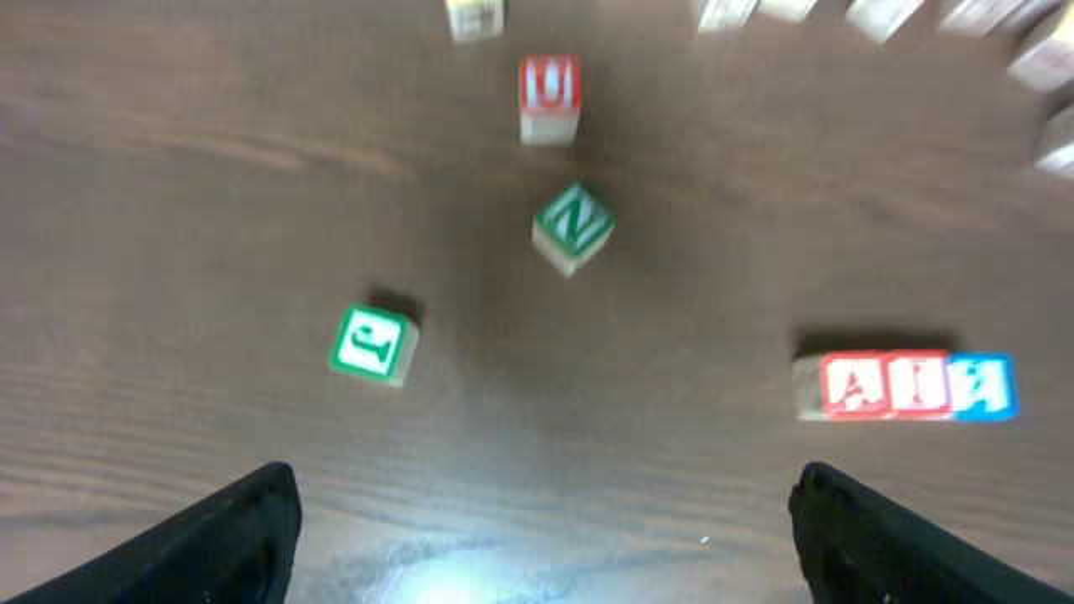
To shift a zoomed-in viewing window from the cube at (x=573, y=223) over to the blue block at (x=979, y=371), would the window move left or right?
right
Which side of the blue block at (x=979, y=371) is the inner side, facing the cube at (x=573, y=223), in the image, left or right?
left
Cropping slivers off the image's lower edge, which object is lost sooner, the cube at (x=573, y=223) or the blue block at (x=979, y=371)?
the blue block
